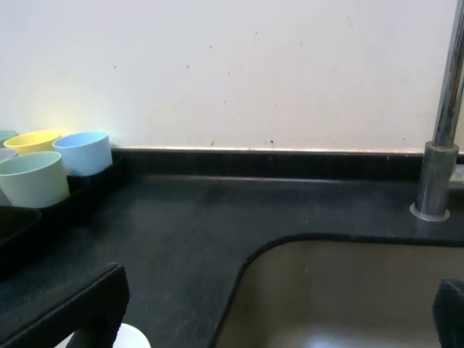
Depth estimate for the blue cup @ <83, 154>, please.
0.464 m
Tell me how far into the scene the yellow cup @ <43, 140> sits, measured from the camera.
0.514 m
